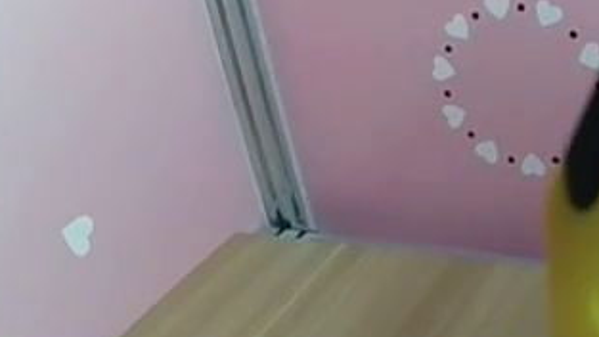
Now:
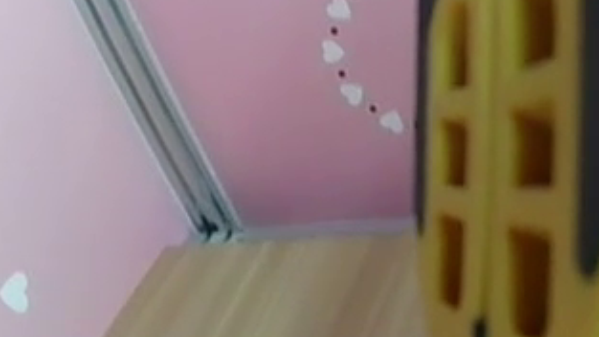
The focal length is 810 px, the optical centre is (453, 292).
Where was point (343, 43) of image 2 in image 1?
[455, 62]
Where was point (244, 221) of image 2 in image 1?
[318, 224]
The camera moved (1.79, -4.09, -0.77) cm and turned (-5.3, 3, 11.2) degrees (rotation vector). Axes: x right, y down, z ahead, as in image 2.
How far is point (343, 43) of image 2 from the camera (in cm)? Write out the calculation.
Match in image 1: (455, 62)
Lens distortion: too large to triangulate
Depth by eye ≈ 69.4 cm
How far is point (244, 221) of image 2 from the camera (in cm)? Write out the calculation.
Match in image 1: (318, 224)
Lens distortion: too large to triangulate
Depth by eye ≈ 88.8 cm
